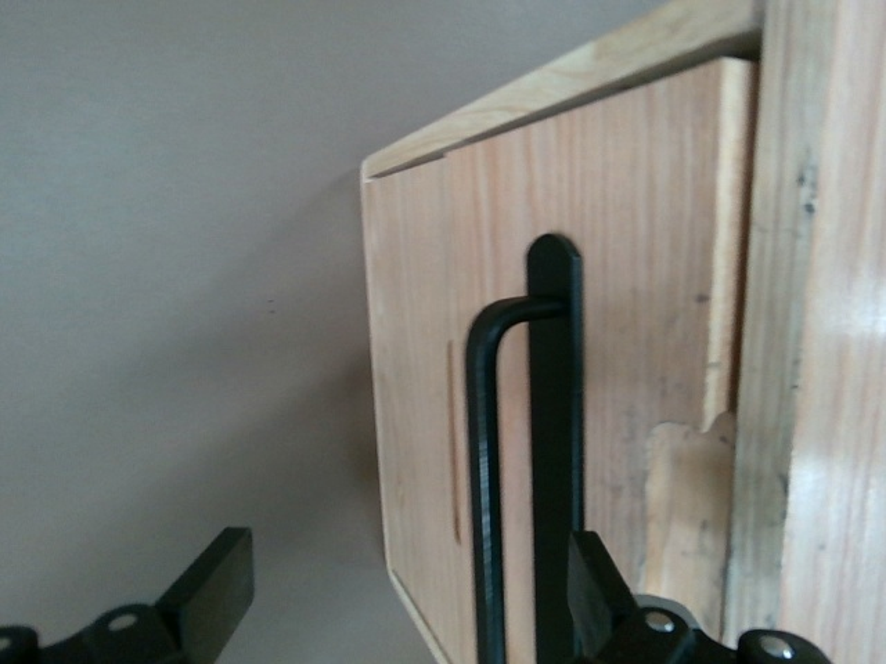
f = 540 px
Input: How big a vertical shift, in the tool frame, aims the gripper at the top drawer @ (416,347)? A rough figure will do. Write numbers in words.
Output: up by two centimetres
Input: How deep is the top drawer @ (416,347) relative to the fingertips, in the gripper's pointing direction? A rough figure will do. Write numbers in words.
Output: sixteen centimetres
